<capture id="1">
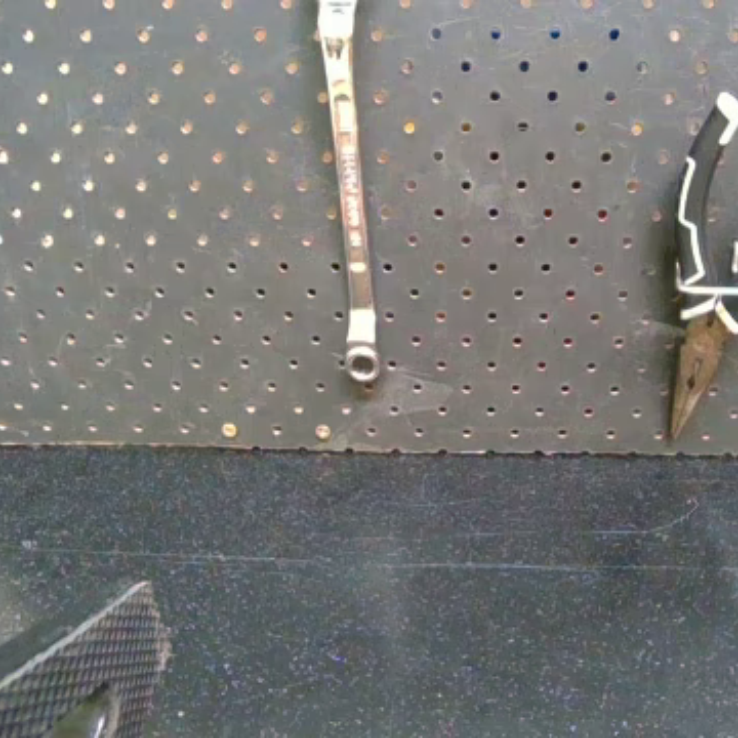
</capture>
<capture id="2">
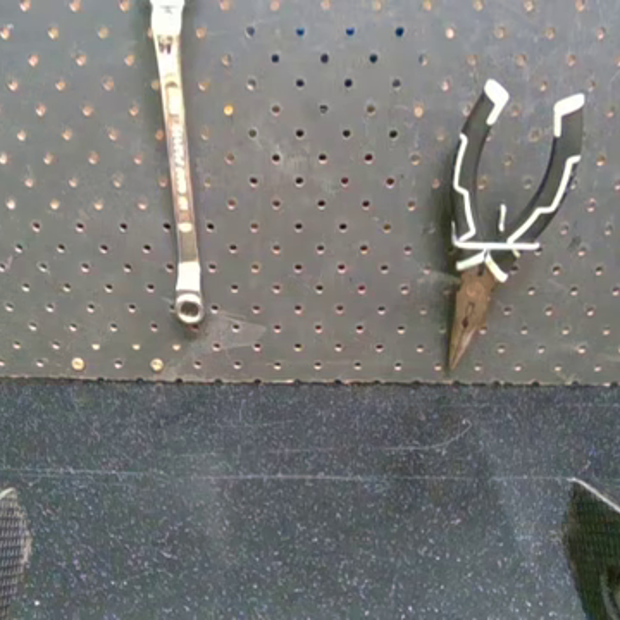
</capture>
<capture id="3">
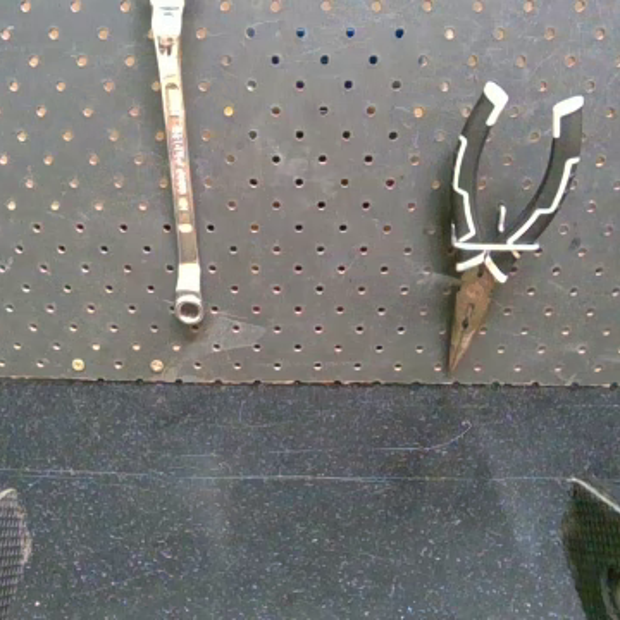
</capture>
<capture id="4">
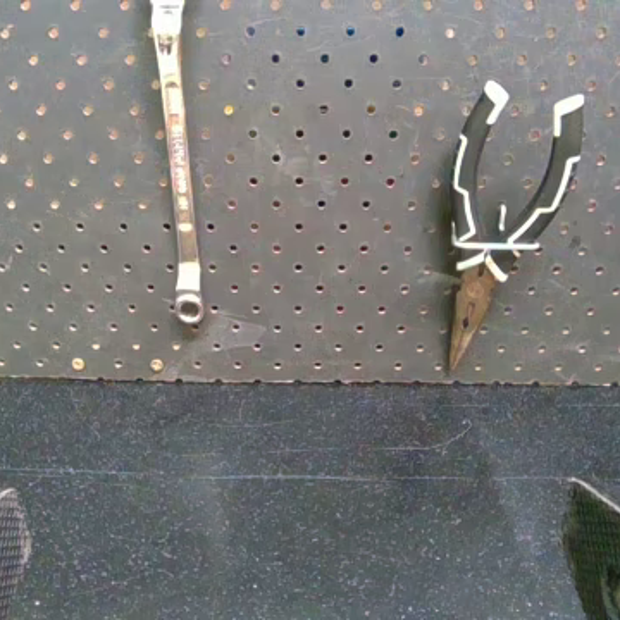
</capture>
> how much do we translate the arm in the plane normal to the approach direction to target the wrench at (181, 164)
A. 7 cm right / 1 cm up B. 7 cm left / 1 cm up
B
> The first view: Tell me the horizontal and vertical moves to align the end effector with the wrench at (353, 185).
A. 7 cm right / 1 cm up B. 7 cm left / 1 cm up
B
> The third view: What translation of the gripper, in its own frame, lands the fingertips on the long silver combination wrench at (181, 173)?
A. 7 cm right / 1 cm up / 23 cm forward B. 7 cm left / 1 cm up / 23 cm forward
B
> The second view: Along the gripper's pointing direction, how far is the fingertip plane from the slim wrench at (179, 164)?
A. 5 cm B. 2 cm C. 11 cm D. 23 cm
D
